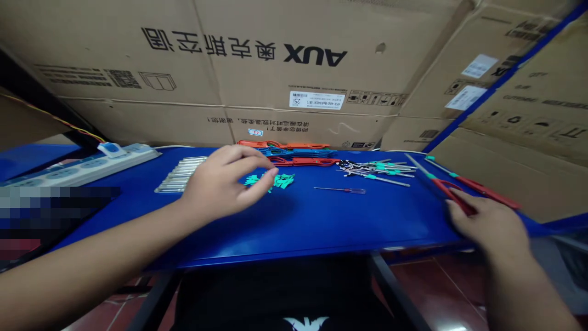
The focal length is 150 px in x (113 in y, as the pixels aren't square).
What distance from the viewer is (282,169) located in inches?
16.36

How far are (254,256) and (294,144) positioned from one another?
391mm

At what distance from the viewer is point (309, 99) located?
0.381 metres

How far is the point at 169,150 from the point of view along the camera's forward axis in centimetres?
45.1

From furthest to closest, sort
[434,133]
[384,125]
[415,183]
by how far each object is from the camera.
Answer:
[434,133] → [384,125] → [415,183]

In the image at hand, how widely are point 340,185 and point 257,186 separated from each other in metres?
0.254

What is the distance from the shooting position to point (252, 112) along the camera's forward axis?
1.319 feet

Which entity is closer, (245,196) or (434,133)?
(245,196)

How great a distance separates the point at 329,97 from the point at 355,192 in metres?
0.329

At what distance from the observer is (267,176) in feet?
0.638

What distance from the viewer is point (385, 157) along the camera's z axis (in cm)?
59.2

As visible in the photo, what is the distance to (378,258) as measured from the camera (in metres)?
0.375

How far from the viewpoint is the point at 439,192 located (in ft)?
1.318

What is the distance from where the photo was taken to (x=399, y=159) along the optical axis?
1.951ft

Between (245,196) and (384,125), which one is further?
(384,125)

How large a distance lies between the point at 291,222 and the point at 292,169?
189 millimetres

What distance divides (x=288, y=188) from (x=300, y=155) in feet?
0.530

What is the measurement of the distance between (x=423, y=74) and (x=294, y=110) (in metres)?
0.343

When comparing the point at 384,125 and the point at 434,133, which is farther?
the point at 434,133

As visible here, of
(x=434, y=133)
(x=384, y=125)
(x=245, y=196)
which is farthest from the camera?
(x=434, y=133)

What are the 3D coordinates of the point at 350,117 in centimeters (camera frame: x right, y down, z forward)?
(15.3, -18.9, 43.5)

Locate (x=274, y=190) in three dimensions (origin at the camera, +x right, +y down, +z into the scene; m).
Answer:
(-0.056, 0.079, 0.346)

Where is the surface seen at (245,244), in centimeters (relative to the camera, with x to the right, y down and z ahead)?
(-8.9, 17.5, 24.7)
